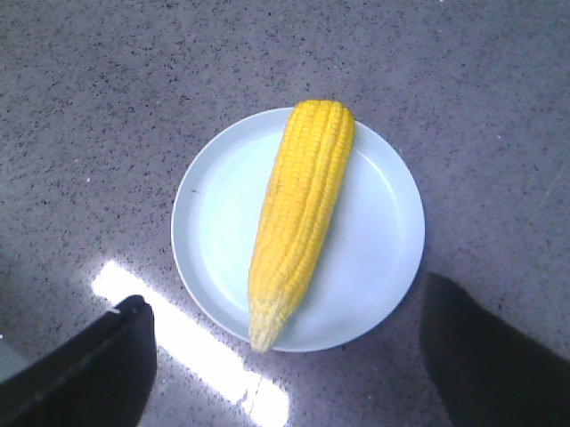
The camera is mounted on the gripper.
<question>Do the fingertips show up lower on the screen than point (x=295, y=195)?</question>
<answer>yes</answer>
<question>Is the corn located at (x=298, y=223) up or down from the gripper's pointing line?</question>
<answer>down</answer>
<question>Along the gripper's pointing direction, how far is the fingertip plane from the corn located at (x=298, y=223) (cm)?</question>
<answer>17.0 cm</answer>
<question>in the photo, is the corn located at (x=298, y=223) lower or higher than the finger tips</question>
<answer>higher</answer>
